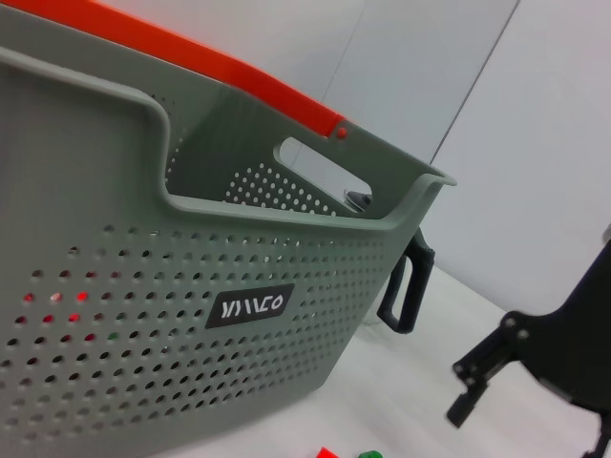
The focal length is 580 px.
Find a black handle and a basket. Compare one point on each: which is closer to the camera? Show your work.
Black handle: at (418, 252), depth ≈ 57.1 cm
Basket: at (173, 312), depth ≈ 26.5 cm
Depths: 26.5 < 57.1
Closer to the camera: basket
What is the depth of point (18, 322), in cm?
21.5
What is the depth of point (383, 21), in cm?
68.4
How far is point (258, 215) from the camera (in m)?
0.257
